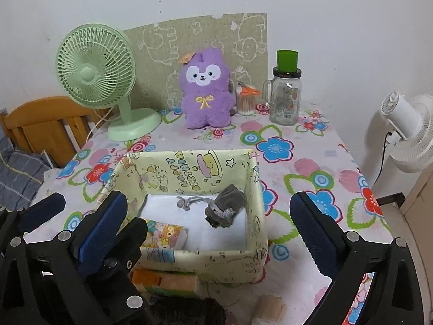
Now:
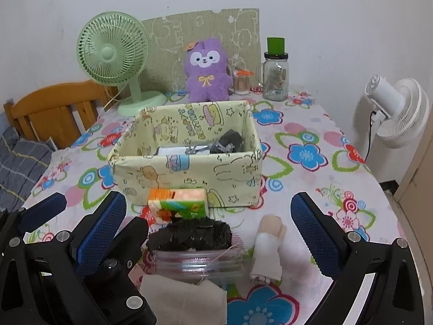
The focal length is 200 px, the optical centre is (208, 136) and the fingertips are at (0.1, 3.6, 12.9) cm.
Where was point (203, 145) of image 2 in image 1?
[198, 196]
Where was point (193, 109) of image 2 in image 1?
[184, 159]
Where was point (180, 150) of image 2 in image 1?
[171, 200]
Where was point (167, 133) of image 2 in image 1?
[156, 182]
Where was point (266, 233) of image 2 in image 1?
[263, 318]
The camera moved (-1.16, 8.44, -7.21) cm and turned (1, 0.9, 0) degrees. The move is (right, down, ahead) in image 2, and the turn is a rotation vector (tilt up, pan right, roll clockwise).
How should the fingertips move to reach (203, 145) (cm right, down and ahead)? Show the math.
Match in image 1: (198, 196)
Lens distortion: small
With the camera's turn undone = (198, 196) rotated by (-1, -0.9, 0) degrees = (195, 200)
Parallax in y = 200 − 145 = 55 px
Pixels from centre = 200 − 136 = 64 px
Depth = (focal length × move down − pixels from centre × move ahead) ÷ parallax = (200 × 8.44 − 64 × (-7.21)) ÷ 55 = (1688 − (-461.44)) ÷ 55 = 2149.44 ÷ 55 = 39.1 cm
Right of the camera = (x − centre x) × depth ÷ focal length = (203 − 208) × 39.1 ÷ 200 = -1.0 cm
Down from the camera = (y − centre y) × depth ÷ focal length = (145 − 136) × 39.1 ÷ 200 = 1.8 cm
Offset = (right, down, depth) − fingertips = (-1.0, 1.8, 39.1) − (0.1, 3.6, 12.9) = (-1.1, -1.8, 26.2) cm
Would the fingertips close on that exact spot? no
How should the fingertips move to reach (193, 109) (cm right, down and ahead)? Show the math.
Match in image 1: (184, 159)
Lens distortion: small
With the camera's turn undone = (184, 159) rotated by (-1, -0.9, 0) degrees = (181, 163)
Parallax in y = 163 − 109 = 54 px
Pixels from centre = 163 − 136 = 27 px
Depth = (focal length × move down − pixels from centre × move ahead) ÷ parallax = (200 × 8.44 − 27 × (-7.21)) ÷ 54 = (1688 − (-194.67)) ÷ 54 = 1882.67 ÷ 54 = 34.9 cm
Right of the camera = (x − centre x) × depth ÷ focal length = (193 − 208) × 34.9 ÷ 200 = -2.6 cm
Down from the camera = (y − centre y) × depth ÷ focal length = (109 − 136) × 34.9 ÷ 200 = -4.7 cm
Offset = (right, down, depth) − fingertips = (-2.6, -4.7, 34.9) − (0.1, 3.6, 12.9) = (-2.7, -8.3, 22.0) cm
Would the fingertips close on that exact spot? no
